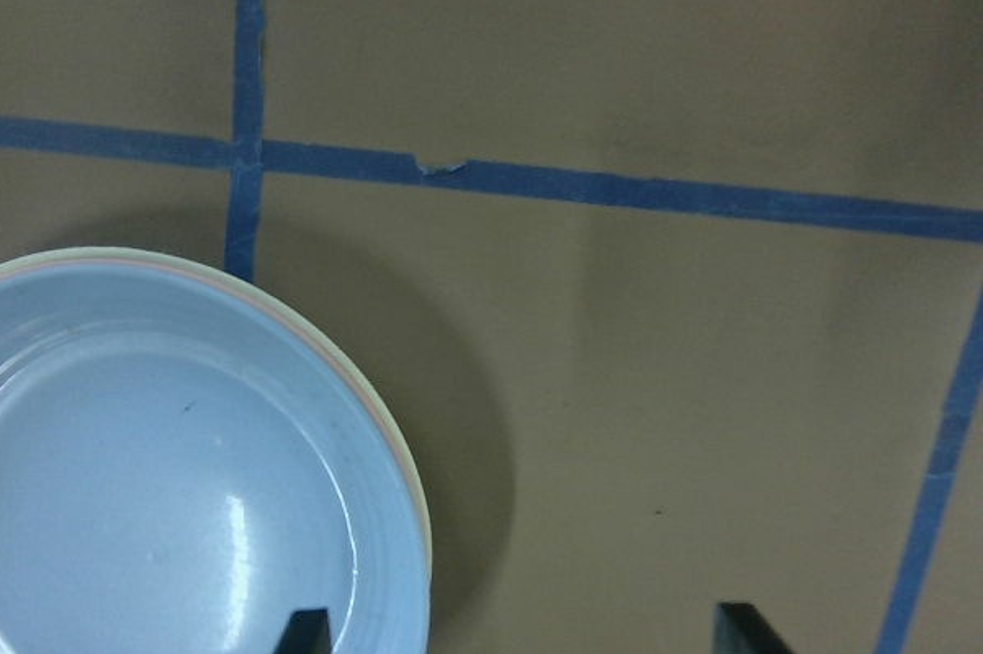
Determine the left-right offset of the blue plate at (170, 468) from the fingertips.
Answer: left 0.116 metres
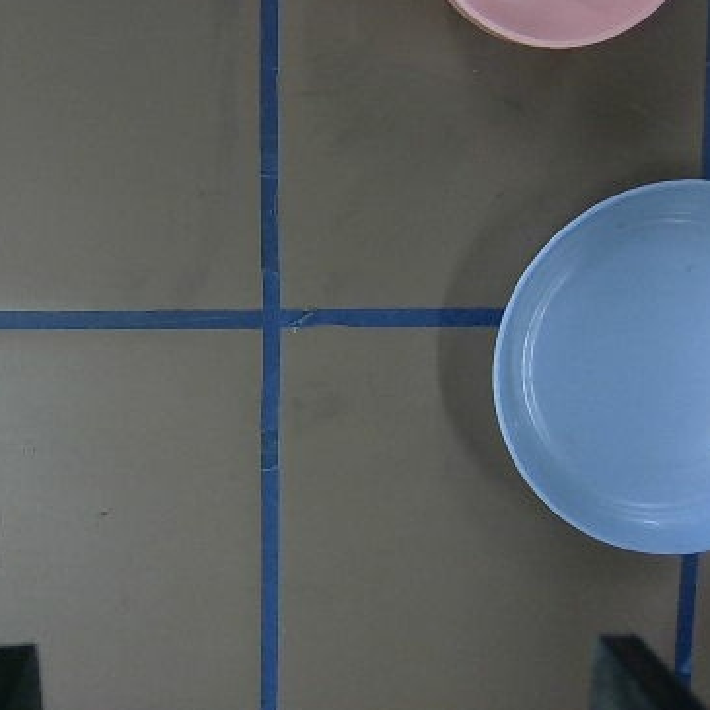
Determine the left-right offset of the blue plate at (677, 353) from the fingertips.
Answer: right 0.226 metres
